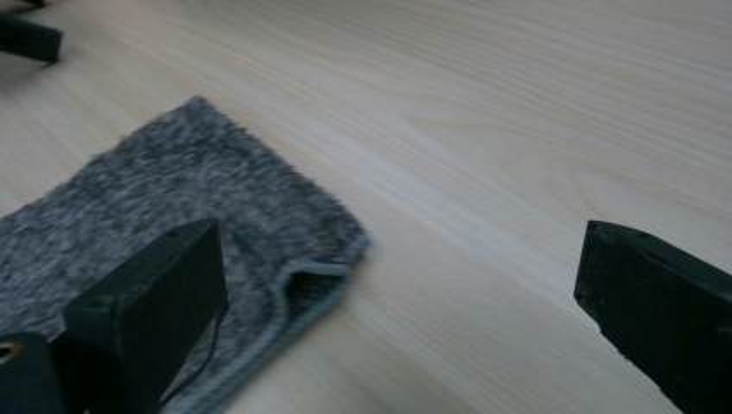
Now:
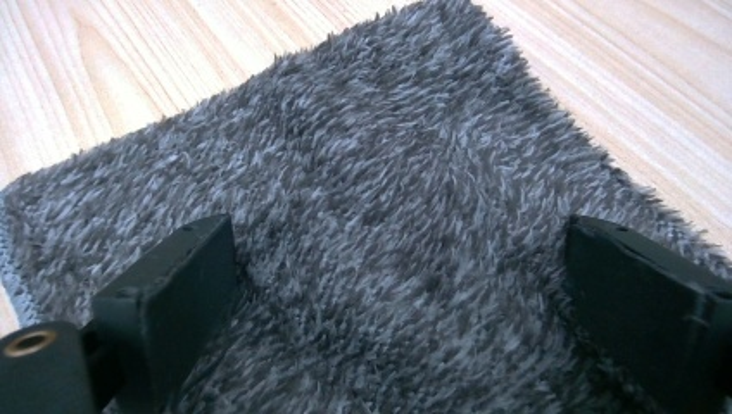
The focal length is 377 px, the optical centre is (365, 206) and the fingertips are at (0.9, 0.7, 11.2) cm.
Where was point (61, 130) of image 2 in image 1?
out of view
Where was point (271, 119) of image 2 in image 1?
[86, 191]
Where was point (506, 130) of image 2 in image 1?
[229, 166]
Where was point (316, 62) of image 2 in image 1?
[114, 154]
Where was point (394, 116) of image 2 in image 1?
[161, 173]
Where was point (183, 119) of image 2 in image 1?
[36, 203]
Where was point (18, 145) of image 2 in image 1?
out of view
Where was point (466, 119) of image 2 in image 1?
[204, 165]
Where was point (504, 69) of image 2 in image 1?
[220, 133]
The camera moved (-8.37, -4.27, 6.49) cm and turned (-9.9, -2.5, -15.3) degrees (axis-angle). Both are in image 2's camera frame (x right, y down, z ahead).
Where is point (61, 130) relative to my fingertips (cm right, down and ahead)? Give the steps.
In image 1: out of view, so can't triangulate
Depth by eye ~ 12.4 cm
Right of the camera = (x - centre x) * depth / focal length = (61 - 365) * 12.4 / 377 = -10.0 cm
Down from the camera = (y - centre y) * depth / focal length = (130 - 206) * 12.4 / 377 = -2.5 cm
Offset = (right, down, depth) - fingertips = (-10.0, -2.5, 12.4) - (0.9, 0.7, 11.2) = (-10.9, -3.2, 1.2) cm
Is that point where the fingertips would close? no
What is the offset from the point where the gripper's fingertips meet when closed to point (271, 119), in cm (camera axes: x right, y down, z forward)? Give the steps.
In image 1: (86, 191)
Lens distortion: small
Without the rotation = (86, 191) rotated by (9.9, 2.5, 15.3) degrees = (123, 54)
Disparity in x = 123 - 271 = -148 px
Pixels from centre = 123 - 365 = -242 px
Depth = (focal length * move right - pixels from centre * move ahead) / disparity = (377 * (-8.37) - (-242) * 6.49) / (-148) = (-3155.49 - (-1570.58)) / (-148) = -1584.91 / (-148) = 10.7 cm
Right of the camera = (x - centre x) * depth / focal length = (271 - 365) * 10.7 / 377 = -2.7 cm
Down from the camera = (y - centre y) * depth / focal length = (119 - 206) * 10.7 / 377 = -2.5 cm
Offset = (right, down, depth) - fingertips = (-2.7, -2.5, 10.7) - (0.9, 0.7, 11.2) = (-3.6, -3.2, -0.5) cm
Is that point where the fingertips would close? no
